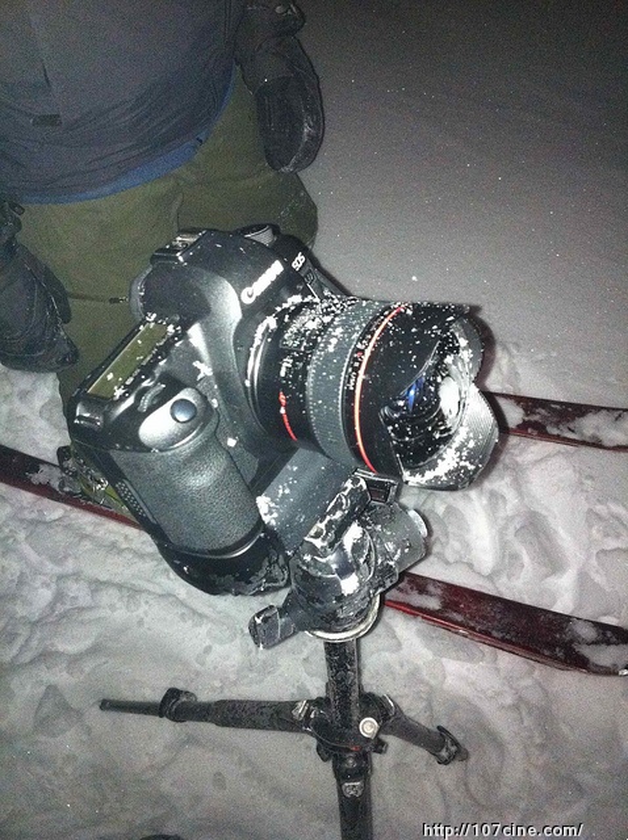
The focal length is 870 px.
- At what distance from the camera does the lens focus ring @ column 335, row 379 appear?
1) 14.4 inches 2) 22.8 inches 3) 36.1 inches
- 1) 14.4 inches
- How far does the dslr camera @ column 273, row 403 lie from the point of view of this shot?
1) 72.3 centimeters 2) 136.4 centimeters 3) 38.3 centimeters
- 3) 38.3 centimeters
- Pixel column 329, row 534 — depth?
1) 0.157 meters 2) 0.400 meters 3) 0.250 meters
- 2) 0.400 meters
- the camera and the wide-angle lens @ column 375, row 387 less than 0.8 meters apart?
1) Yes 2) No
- 1) Yes
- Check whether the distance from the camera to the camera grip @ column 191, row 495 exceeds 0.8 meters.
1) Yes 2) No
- 2) No
